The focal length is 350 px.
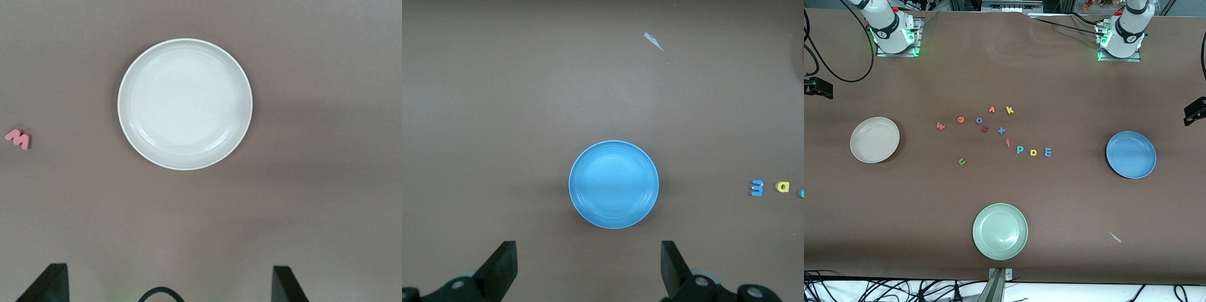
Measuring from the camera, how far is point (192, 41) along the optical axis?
0.48 m

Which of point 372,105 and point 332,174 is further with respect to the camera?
point 332,174

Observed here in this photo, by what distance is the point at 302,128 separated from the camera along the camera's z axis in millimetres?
559

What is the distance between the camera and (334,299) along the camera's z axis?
2.298 feet

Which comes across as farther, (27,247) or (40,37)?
(27,247)

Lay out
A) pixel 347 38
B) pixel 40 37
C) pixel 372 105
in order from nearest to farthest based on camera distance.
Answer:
1. pixel 40 37
2. pixel 347 38
3. pixel 372 105

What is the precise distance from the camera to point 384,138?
1.891ft

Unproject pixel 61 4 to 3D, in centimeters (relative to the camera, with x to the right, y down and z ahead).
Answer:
(-19.0, -20.0, 46.7)

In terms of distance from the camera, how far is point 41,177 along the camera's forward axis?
560 mm

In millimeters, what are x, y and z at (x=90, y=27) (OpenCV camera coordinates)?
(-154, -172, 481)

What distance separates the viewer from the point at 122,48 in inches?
19.47

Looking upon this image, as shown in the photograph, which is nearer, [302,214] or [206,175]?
[206,175]

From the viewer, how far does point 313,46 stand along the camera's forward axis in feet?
1.68

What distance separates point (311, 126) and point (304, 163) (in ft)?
0.21

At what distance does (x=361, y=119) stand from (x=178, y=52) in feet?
1.02

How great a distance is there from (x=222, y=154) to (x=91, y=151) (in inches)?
8.19

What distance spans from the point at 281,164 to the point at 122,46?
0.31 metres

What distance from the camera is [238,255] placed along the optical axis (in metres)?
0.64

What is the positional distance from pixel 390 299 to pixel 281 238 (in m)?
0.29

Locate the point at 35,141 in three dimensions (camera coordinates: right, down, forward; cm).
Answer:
(-25.9, -1.4, 53.7)

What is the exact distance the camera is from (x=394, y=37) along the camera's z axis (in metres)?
0.52

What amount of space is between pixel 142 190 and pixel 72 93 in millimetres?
191

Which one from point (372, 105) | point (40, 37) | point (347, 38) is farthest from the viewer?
point (372, 105)
